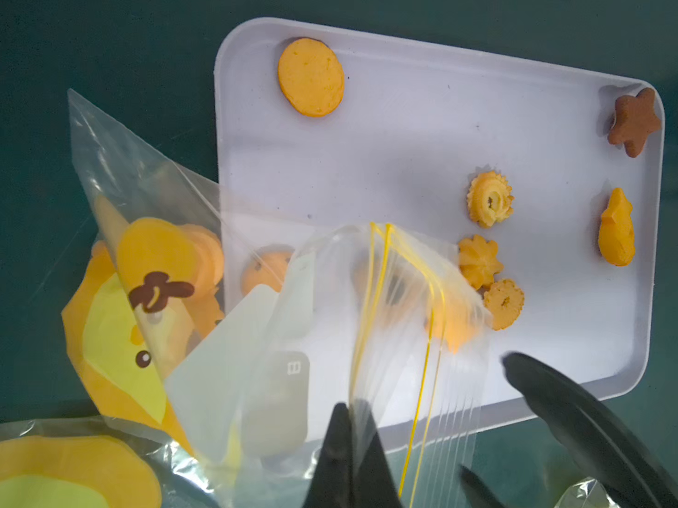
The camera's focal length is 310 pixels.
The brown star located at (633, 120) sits 9.9 inches from the camera.
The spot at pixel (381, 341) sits 4.2 inches from the camera.
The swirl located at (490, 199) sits 9.3 inches from the camera.
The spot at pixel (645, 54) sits 10.7 inches from the camera.
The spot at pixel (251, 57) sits 7.3 inches from the camera.
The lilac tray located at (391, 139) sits 8.4 inches from the camera.
